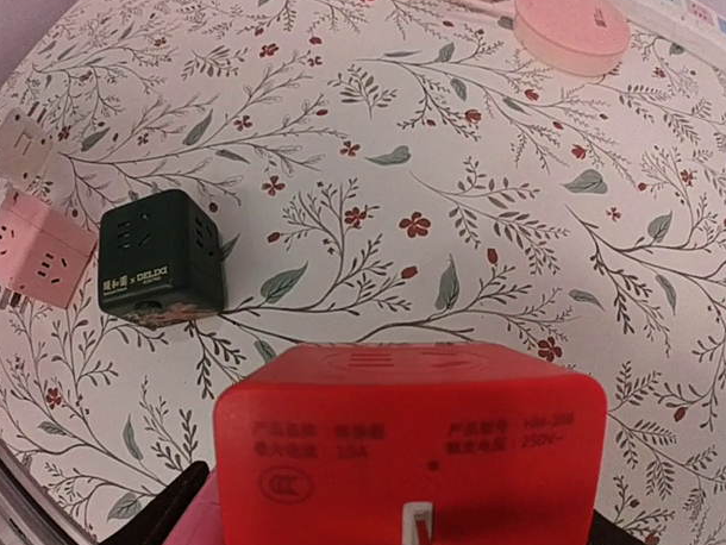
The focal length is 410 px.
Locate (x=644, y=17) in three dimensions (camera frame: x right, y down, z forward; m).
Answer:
(0.273, -0.247, 0.273)

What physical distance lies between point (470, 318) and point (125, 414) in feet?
0.705

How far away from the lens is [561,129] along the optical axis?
250 millimetres

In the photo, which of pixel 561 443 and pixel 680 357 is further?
pixel 680 357

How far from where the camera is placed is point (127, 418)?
0.210 meters

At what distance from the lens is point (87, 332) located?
23.0cm

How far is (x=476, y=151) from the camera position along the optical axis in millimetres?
248

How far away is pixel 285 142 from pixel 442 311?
0.495ft

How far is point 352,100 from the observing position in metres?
0.268

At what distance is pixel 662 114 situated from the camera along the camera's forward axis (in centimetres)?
25.1

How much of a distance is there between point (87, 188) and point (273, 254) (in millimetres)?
178

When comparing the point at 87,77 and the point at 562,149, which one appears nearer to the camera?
the point at 562,149

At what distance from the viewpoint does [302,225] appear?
241mm

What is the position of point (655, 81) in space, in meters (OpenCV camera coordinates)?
(0.254, -0.166, 0.262)

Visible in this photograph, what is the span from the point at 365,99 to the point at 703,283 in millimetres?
269

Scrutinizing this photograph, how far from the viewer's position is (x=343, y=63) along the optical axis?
281 mm

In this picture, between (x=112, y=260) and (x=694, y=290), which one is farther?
(x=694, y=290)
